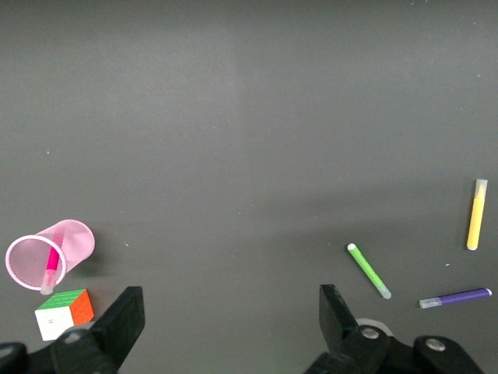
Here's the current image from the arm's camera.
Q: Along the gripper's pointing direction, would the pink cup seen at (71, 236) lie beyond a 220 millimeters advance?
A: yes
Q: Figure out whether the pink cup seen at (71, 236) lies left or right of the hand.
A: left
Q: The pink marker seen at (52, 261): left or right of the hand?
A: left
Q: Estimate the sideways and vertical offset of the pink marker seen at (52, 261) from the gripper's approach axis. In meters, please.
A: 0.299 left, 0.074 down
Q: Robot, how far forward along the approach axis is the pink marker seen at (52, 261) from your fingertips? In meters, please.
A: 0.293
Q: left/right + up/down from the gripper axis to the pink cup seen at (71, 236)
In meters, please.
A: 0.293 left, 0.045 down
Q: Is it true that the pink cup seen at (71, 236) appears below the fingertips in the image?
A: no
